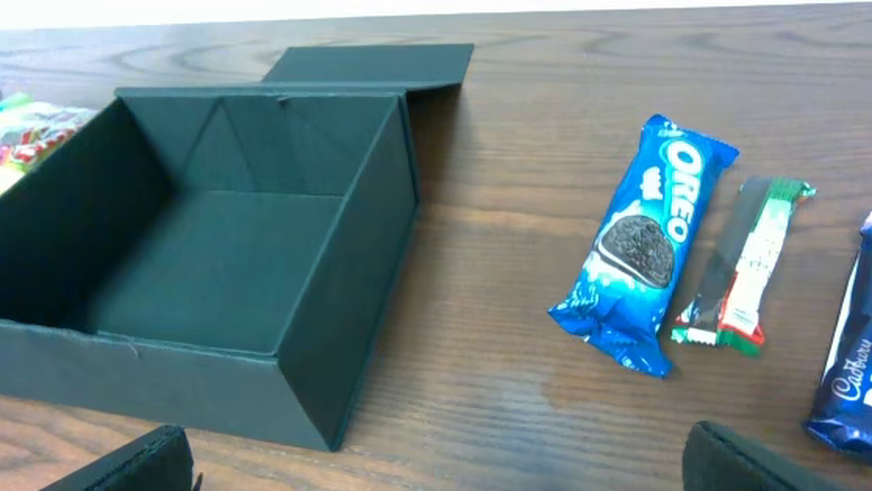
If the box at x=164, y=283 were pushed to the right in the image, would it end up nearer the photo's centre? yes
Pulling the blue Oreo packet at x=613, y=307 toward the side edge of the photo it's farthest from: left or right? left
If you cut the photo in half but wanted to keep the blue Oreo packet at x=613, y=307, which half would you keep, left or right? right
